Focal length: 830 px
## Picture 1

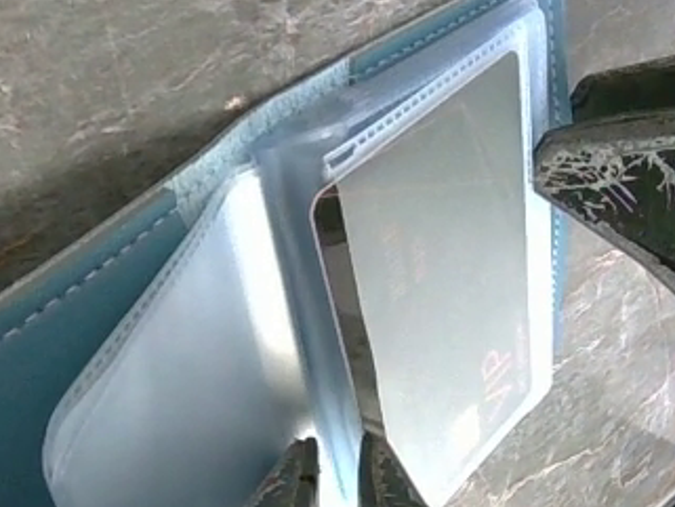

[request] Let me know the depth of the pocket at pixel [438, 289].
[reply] About 151 millimetres.
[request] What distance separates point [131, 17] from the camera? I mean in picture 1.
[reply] Approximately 110 millimetres.
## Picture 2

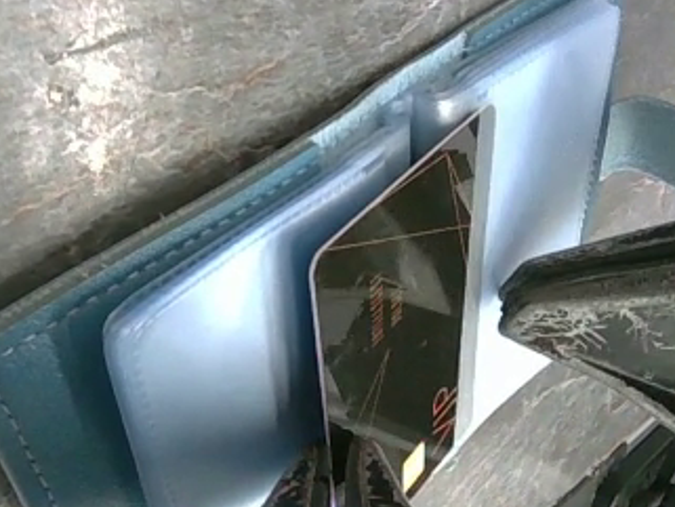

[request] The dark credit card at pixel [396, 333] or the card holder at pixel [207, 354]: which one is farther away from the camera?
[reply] The dark credit card is the more distant one.
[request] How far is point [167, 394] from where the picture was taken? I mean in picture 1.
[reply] Roughly 119 millimetres from the viewpoint.
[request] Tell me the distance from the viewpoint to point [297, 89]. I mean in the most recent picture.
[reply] The camera is 125 millimetres from point [297, 89].
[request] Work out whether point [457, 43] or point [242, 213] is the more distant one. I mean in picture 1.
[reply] Looks like point [457, 43].
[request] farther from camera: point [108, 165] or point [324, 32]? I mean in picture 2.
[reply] That would be point [324, 32].
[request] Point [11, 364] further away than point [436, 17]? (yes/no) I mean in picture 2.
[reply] No.
